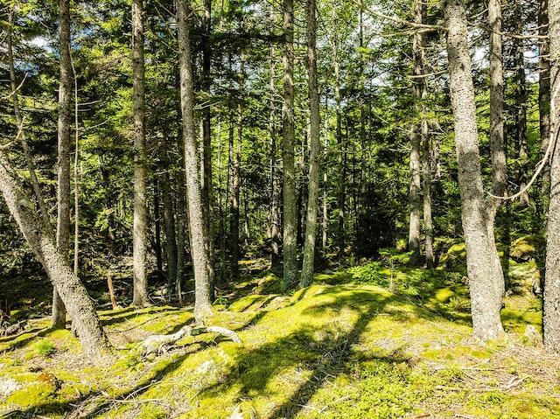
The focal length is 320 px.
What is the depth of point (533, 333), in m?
4.29
